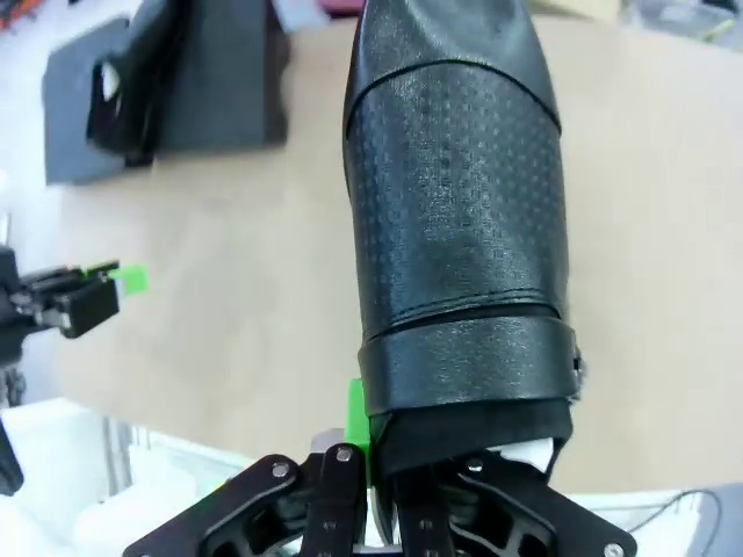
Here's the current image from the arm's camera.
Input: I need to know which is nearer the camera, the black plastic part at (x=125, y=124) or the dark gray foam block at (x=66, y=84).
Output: the black plastic part
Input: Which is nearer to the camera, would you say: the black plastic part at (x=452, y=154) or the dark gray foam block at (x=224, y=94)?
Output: the black plastic part
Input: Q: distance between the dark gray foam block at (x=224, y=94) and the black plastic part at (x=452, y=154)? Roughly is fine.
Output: around 44 cm
